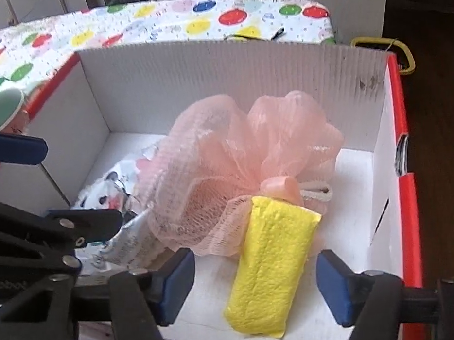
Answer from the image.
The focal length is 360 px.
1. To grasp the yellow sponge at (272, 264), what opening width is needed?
around 4.0 centimetres
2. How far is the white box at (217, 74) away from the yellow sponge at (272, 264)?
around 15.6 centimetres
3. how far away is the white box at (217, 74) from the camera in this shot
around 28.2 centimetres
